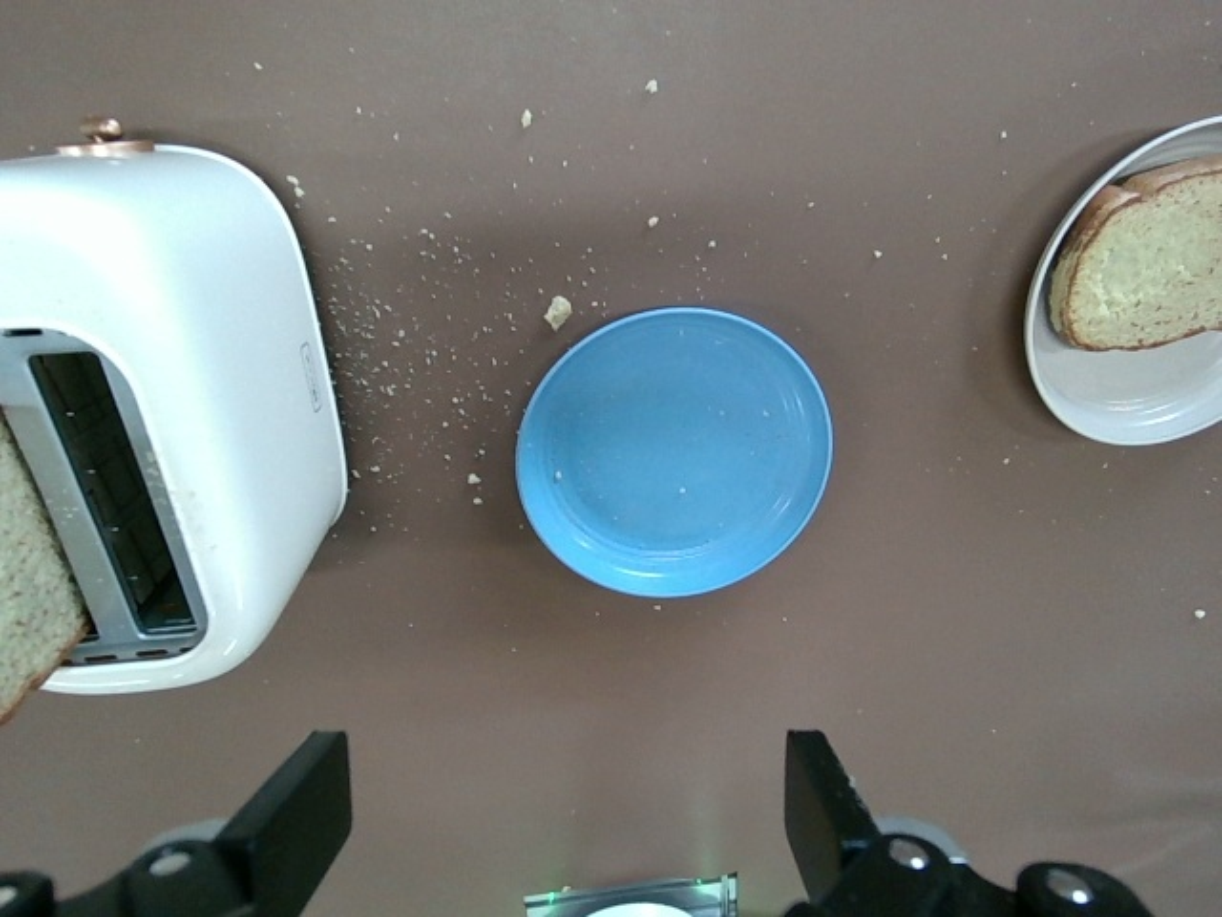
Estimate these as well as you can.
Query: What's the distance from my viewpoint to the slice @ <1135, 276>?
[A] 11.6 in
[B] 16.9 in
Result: [B] 16.9 in
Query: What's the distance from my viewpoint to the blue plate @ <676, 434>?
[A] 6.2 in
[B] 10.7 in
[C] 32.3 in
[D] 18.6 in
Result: [D] 18.6 in
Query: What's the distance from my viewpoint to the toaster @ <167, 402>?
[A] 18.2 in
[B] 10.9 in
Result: [B] 10.9 in
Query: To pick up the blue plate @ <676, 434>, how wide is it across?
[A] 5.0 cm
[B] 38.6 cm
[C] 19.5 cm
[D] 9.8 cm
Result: [C] 19.5 cm
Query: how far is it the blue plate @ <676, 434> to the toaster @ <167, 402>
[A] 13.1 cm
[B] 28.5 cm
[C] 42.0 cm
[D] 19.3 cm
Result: [B] 28.5 cm
